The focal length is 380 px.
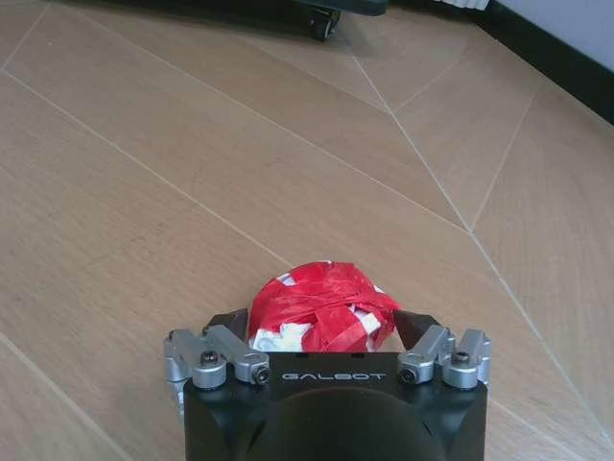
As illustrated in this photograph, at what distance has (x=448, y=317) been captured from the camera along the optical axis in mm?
246

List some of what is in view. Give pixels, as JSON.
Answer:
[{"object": "red-and-white wrapper", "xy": [321, 311]}]

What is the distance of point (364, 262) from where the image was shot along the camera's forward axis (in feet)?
0.87

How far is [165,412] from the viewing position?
0.17 metres
